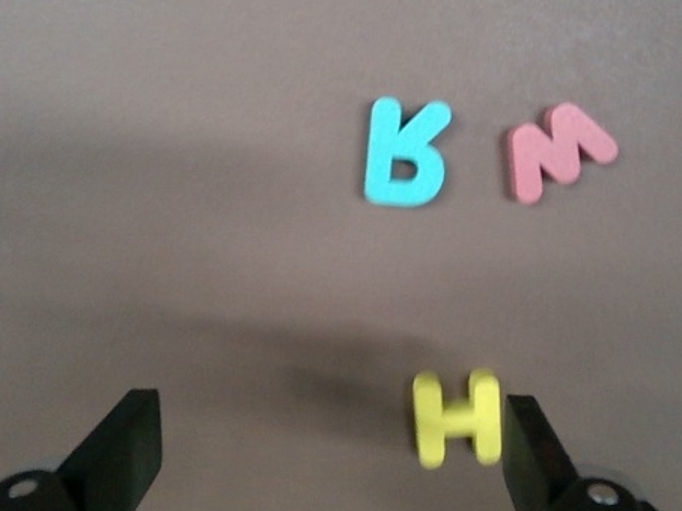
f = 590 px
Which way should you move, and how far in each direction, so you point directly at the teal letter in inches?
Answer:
0.7 inches to the right and 3.1 inches up
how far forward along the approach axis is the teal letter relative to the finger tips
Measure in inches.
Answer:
About 1.2 inches
